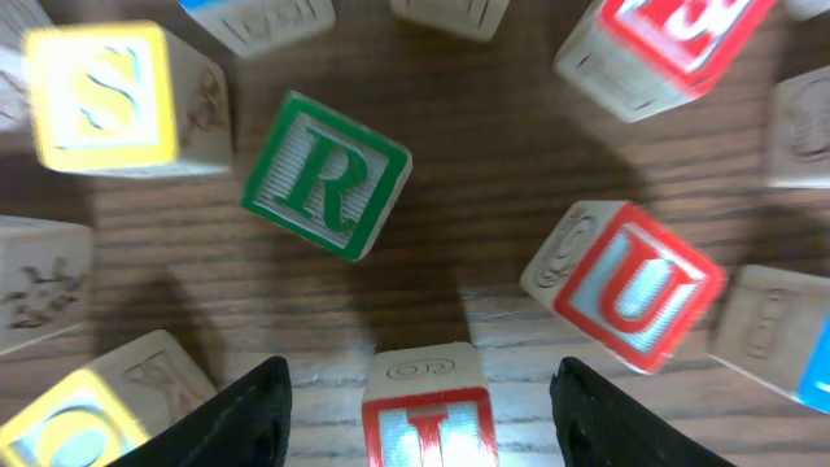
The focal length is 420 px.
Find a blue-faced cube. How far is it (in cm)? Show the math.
Position in the image: (770, 343)
Opposite edges: (769, 385), (790, 272)
Size in pixels = √((790 − 769)² + (385 − 272)²) = 115 px
True size ≈ 3.0 cm
Depth = focal length × true size ÷ size in pixels = 420 × 3.0 ÷ 115 = 11.0 cm
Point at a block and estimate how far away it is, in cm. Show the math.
Position in the image: (330, 174)
Opposite edges: (264, 146), (389, 210)
Size in pixels = √((389 − 264)² + (210 − 146)²) = 140 px
True size ≈ 3.1 cm
Depth = focal length × true size ÷ size in pixels = 420 × 3.1 ÷ 140 = 9.3 cm
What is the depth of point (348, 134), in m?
0.092
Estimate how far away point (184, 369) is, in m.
0.120
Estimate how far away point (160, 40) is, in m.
0.090
